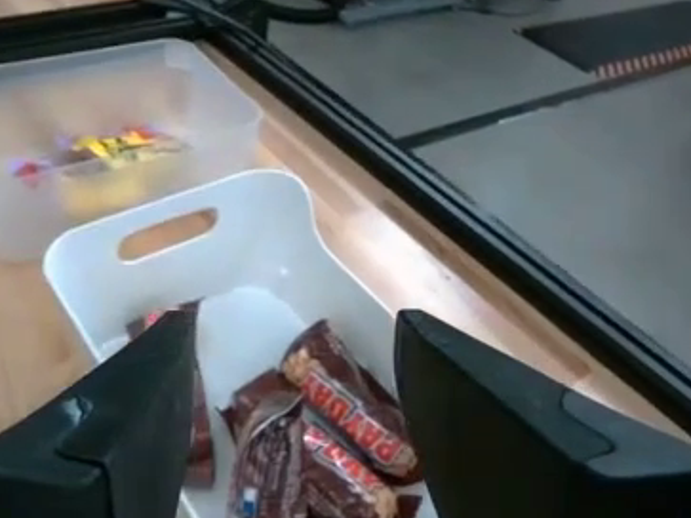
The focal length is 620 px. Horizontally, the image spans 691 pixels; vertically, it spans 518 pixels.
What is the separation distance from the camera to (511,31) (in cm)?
310.4

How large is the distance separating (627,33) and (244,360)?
3.410 meters

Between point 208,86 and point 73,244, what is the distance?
0.699ft

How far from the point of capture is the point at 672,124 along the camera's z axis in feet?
8.586

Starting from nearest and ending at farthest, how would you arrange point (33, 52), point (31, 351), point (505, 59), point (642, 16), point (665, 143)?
1. point (31, 351)
2. point (33, 52)
3. point (665, 143)
4. point (505, 59)
5. point (642, 16)

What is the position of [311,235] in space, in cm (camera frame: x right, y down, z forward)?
(-1.9, -1.3, 32.6)

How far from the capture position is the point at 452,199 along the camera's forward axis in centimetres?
45.8

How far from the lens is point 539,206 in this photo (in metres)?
2.041

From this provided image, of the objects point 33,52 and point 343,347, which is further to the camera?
point 33,52

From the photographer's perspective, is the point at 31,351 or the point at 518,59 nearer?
the point at 31,351

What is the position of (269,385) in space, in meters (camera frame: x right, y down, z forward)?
(-0.038, 0.061, 0.299)

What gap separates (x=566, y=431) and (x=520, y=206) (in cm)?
202.5

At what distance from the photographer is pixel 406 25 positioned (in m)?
2.973

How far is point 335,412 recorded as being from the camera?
28.9cm

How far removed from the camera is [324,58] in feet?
8.460

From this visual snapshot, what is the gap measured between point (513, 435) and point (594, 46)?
3.305 meters

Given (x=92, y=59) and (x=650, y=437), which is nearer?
(x=650, y=437)

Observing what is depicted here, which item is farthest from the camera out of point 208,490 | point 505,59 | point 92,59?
point 505,59

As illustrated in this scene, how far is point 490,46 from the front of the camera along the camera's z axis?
2.932 m

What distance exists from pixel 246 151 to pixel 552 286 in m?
0.211

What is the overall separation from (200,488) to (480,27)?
3140 millimetres

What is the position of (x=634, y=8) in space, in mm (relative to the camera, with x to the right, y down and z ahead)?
(1532, -1346, 3517)

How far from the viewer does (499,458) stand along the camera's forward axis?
0.079 m
